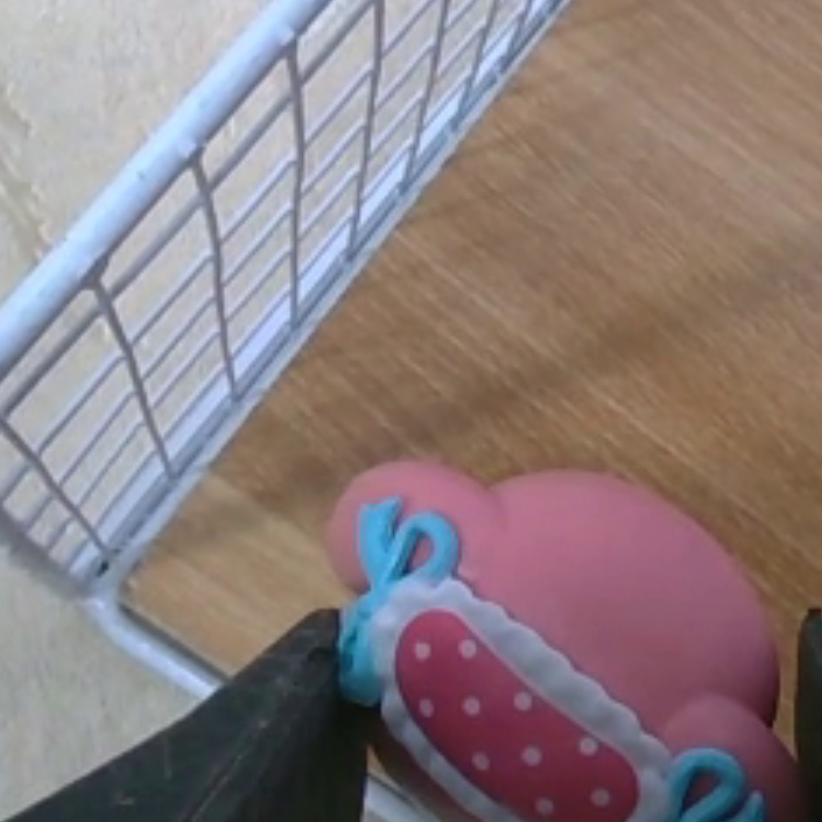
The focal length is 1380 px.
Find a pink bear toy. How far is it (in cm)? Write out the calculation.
Position in the image: (557, 645)
Edge pixels: (375, 706), (778, 664)
Size in pixels = sqrt((778 - 375)^2 + (706 - 664)^2) = 405 px
Actual size: about 3.8 cm
Depth = focal length * actual size / size in pixels = 1380 * 3.8 / 405 = 12.9 cm
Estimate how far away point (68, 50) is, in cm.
19.9
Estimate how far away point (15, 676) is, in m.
0.178
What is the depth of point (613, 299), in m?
0.191
